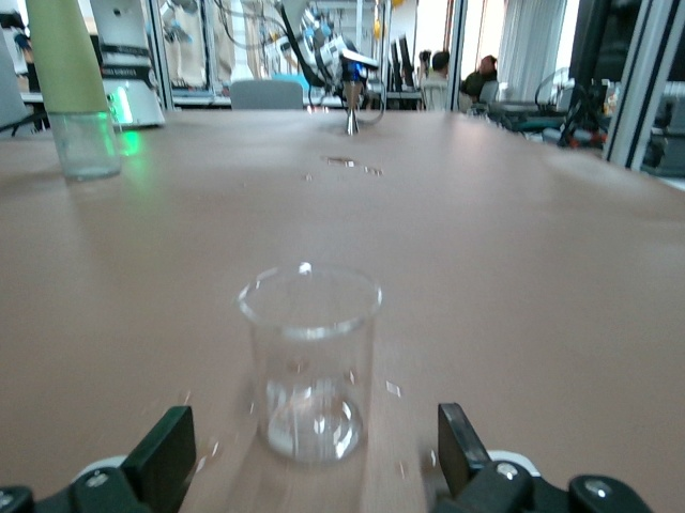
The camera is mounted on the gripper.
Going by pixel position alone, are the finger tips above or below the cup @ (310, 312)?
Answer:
Below.
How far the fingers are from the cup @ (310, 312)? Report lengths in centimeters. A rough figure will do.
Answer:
Around 9 cm.
